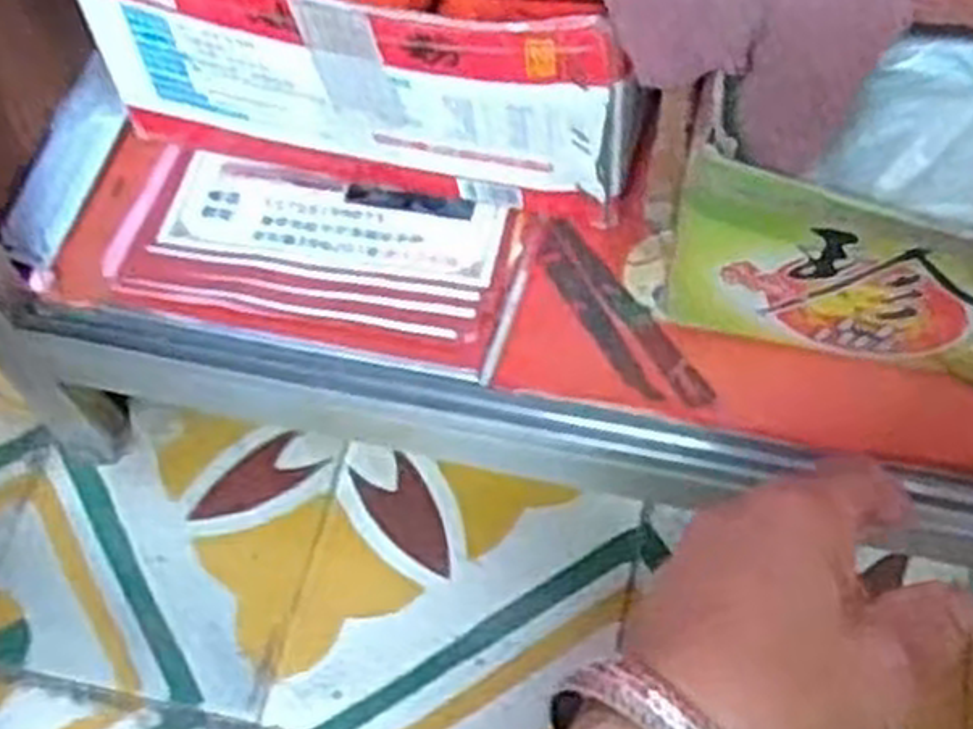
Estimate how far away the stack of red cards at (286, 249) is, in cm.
73.2
